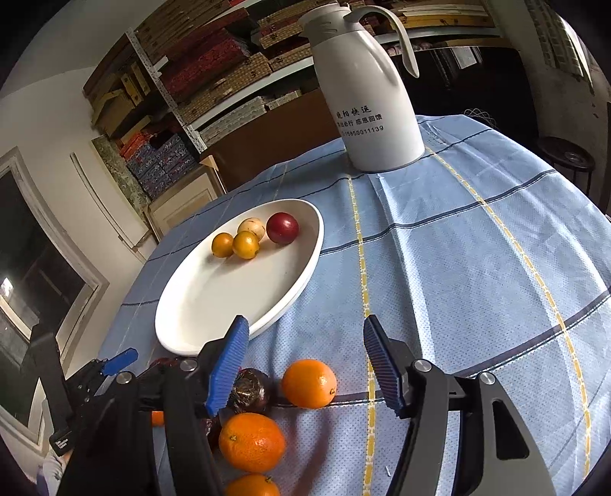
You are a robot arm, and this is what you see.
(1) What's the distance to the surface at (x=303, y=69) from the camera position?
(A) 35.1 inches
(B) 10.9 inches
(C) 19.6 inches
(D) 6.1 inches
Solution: A
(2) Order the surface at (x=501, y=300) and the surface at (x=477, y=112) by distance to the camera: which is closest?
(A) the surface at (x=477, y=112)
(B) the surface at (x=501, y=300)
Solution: B
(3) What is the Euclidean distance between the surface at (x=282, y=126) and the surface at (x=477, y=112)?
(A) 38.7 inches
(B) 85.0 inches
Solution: A
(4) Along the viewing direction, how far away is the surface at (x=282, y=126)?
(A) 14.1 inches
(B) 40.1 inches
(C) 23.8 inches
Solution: B
